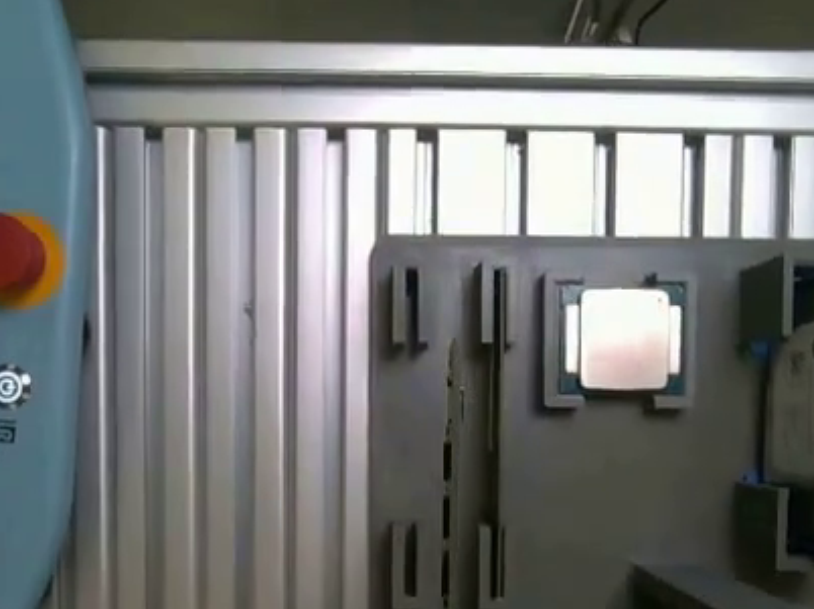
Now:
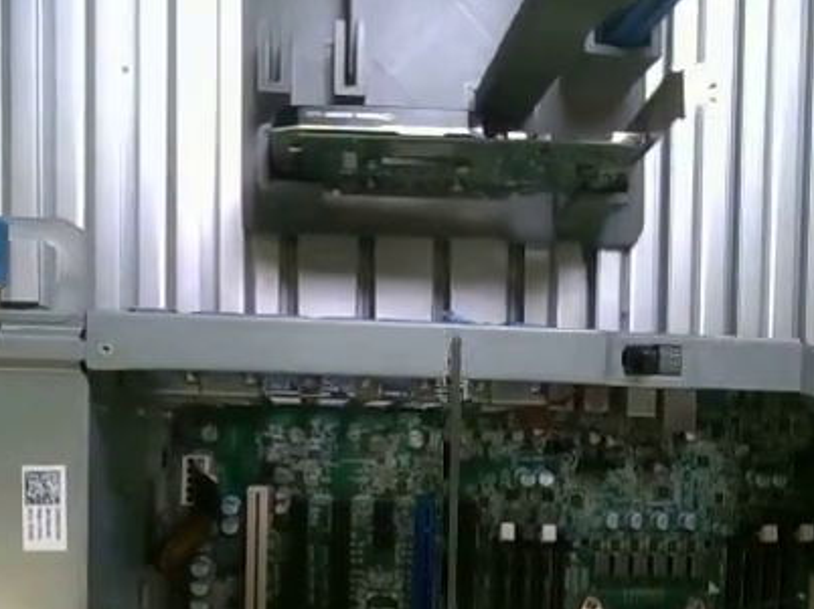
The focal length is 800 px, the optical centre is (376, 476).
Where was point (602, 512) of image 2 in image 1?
out of view
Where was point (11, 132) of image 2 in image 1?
out of view
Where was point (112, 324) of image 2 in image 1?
out of view
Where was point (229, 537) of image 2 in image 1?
out of view
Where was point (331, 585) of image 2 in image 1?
out of view
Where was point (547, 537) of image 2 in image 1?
out of view
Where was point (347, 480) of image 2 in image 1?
out of view
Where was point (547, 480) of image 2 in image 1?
out of view
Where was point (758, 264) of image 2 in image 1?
out of view
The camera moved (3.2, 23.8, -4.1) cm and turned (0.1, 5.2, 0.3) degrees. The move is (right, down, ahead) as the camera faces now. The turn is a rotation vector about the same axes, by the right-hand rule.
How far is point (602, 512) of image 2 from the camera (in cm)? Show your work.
Same point in image 1: out of view, so can't triangulate
Depth ≈ 40.5 cm
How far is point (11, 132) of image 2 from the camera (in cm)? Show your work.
Same point in image 1: out of view, so can't triangulate
Depth ≈ 38.8 cm
